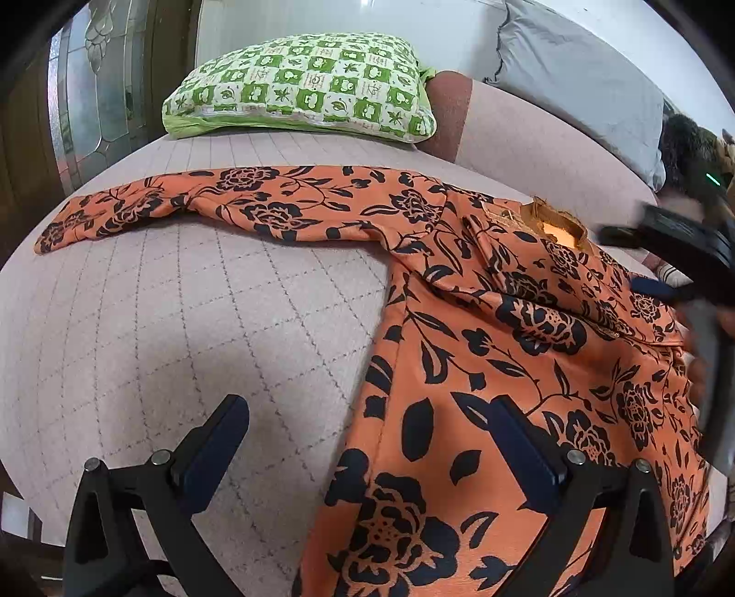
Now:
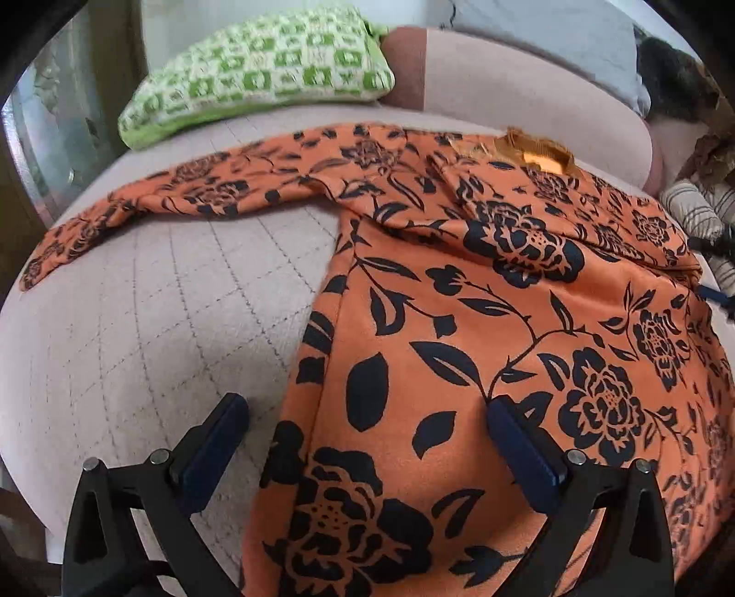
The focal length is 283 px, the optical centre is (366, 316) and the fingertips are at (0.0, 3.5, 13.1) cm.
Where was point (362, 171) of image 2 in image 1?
[410, 225]
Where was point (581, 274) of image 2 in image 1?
[582, 349]
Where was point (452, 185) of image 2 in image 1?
[485, 252]
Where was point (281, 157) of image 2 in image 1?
[332, 190]
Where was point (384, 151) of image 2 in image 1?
[427, 206]
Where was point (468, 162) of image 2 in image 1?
[498, 230]
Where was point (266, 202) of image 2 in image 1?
[325, 237]
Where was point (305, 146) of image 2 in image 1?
[355, 185]
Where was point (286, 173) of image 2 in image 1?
[338, 209]
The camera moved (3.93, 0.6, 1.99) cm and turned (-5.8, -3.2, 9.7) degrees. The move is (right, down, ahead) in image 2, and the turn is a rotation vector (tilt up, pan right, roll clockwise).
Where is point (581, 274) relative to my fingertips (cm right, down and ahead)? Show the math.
Same point in image 1: (582, 349)
Lens distortion: too large to triangulate
Estimated depth ≈ 14.2 cm
Right of the camera ≈ 13.9 cm
Down from the camera ≈ -2.7 cm
Offset = (right, down, depth) − fingertips = (13.9, -2.7, 14.2) − (0.0, 3.5, 13.1) = (13.9, -6.2, 1.1) cm
If I closed now, would that point be between the fingertips? no
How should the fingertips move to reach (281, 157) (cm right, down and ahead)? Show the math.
Same point in image 1: (332, 190)
Lens distortion: too large to triangulate
Estimated depth ≈ 23.4 cm
Right of the camera ≈ -8.3 cm
Down from the camera ≈ -15.4 cm
Offset = (right, down, depth) − fingertips = (-8.3, -15.4, 23.4) − (0.0, 3.5, 13.1) = (-8.3, -18.9, 10.3) cm
If I closed now, would that point be between the fingertips? no
